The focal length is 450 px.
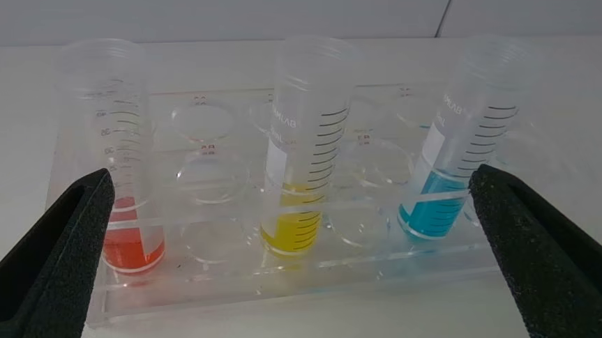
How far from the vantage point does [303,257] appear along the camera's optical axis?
0.832 feet

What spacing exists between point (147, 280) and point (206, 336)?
42mm

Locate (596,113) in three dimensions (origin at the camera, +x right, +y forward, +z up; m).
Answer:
(0.250, 0.410, 0.047)

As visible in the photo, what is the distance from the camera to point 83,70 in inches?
13.56

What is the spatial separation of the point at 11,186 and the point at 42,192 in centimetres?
2.0

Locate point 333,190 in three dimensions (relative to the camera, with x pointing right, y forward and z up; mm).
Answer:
(20, 293, -14)

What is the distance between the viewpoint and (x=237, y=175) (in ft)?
0.95

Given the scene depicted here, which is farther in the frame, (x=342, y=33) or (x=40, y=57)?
(x=342, y=33)

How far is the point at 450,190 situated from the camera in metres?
0.23

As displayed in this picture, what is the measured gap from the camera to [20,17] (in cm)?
33.8

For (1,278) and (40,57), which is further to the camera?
(40,57)

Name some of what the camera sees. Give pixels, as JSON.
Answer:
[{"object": "clear tube rack", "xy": [304, 266]}]

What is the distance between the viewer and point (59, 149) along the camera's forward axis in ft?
0.93

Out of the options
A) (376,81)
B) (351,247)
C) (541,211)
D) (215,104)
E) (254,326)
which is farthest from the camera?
(376,81)

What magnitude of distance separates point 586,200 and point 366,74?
0.19 meters

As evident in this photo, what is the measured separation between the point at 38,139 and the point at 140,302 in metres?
0.15

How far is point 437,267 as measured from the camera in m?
0.27

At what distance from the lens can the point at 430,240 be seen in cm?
27.7
